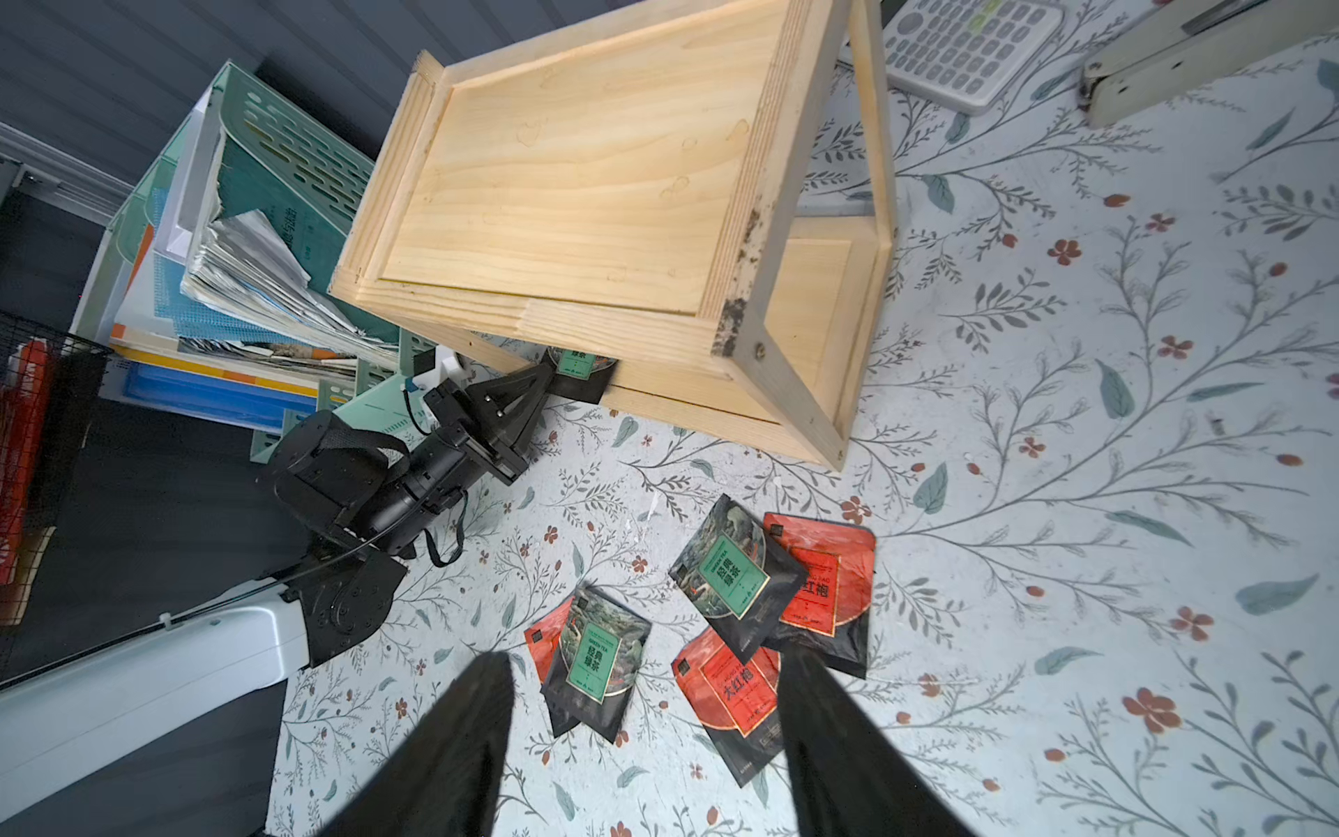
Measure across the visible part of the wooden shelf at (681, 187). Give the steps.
Physical size: about 37.2 cm
Opposite edges: (397, 111), (894, 245)
Size in the image = sqrt((894 - 397)^2 + (245 - 111)^2) = 515 px
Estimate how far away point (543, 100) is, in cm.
28.0
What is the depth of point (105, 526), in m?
0.537
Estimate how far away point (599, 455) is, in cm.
46.3
